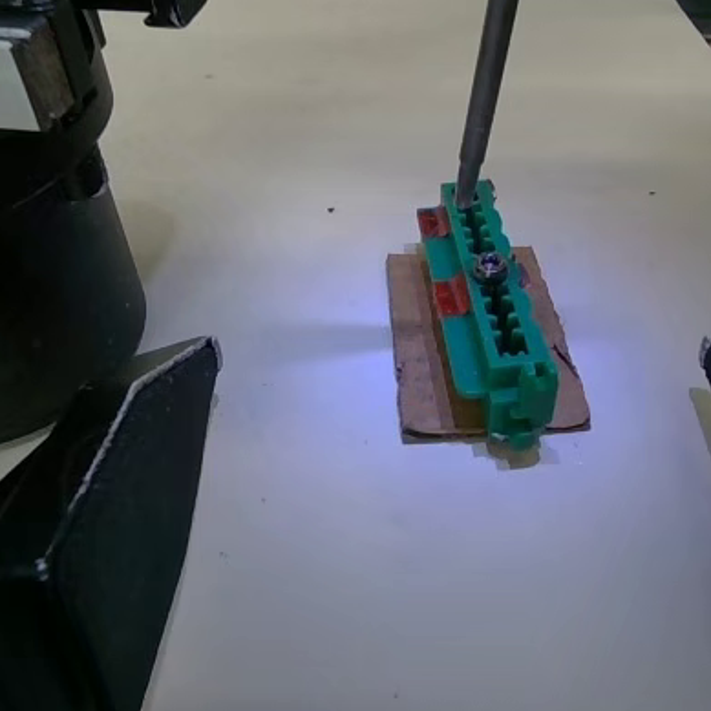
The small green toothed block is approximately 1.3 centimetres in width.
